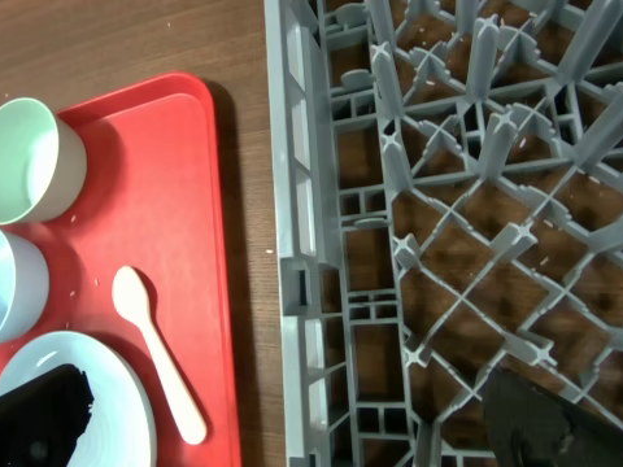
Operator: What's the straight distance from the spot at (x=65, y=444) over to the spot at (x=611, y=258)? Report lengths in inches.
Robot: approx. 11.1 inches
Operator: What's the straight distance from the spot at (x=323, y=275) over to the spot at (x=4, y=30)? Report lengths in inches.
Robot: approx. 19.3 inches
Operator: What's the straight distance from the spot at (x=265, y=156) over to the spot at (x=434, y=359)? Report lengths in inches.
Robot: approx. 7.7 inches
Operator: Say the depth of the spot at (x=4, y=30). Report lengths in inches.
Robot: approx. 18.4 inches
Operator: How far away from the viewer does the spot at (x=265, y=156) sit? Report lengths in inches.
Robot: approx. 13.3 inches
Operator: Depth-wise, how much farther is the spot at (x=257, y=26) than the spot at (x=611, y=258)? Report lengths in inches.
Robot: approx. 4.2 inches
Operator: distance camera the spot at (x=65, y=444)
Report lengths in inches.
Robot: approx. 3.2 inches
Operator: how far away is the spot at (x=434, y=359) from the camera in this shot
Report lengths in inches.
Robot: approx. 10.8 inches
